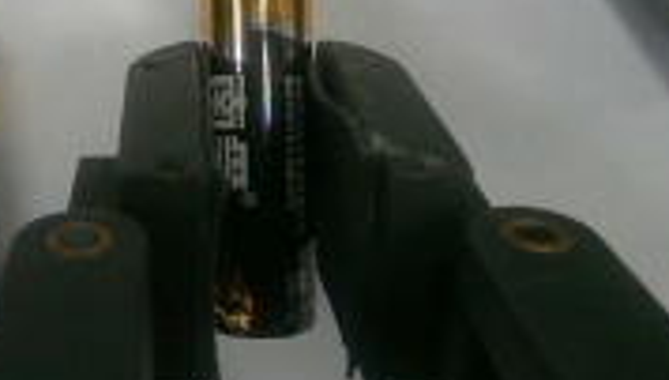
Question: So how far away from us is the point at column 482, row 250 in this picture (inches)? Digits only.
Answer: 2.9

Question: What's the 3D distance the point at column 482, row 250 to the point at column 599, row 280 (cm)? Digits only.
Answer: 0.9

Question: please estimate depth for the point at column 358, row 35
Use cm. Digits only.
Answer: 12.1

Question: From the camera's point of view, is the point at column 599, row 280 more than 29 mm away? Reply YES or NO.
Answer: YES

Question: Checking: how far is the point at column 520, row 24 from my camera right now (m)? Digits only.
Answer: 0.123

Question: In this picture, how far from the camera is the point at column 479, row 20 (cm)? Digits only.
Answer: 12.2

